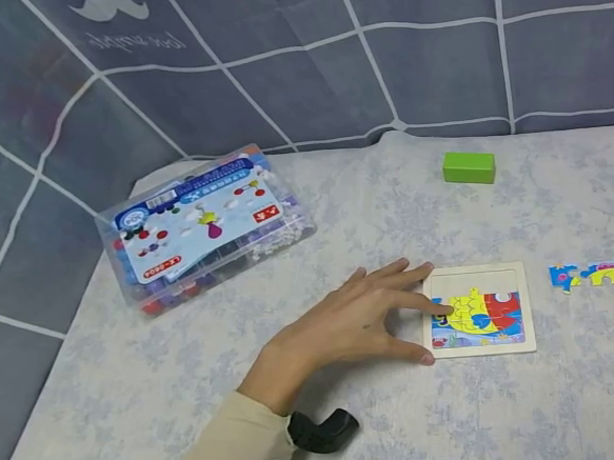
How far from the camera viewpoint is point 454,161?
58.0 centimetres

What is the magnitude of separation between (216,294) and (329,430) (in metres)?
0.235

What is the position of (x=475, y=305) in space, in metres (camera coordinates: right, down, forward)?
(0.167, 0.086, 0.484)

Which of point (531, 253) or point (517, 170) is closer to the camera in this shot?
point (531, 253)

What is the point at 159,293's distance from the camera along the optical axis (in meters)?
0.596

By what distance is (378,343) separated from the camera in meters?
0.440

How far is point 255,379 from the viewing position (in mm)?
428

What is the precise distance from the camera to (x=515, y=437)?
1.315 ft

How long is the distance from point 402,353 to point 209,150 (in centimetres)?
46.4

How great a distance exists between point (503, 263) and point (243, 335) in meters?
0.285

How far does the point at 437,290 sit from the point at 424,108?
27.7 centimetres

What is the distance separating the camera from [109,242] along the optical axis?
2.155 feet

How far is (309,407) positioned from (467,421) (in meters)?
0.147

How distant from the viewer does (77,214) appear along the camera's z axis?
0.649 m

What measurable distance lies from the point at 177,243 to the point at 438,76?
365mm

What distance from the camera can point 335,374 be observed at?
0.493 metres

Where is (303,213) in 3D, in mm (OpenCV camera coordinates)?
(-2, -22, 606)

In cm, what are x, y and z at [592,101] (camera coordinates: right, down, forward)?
(34.9, -18.2, 55.4)

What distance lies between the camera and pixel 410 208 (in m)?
0.591
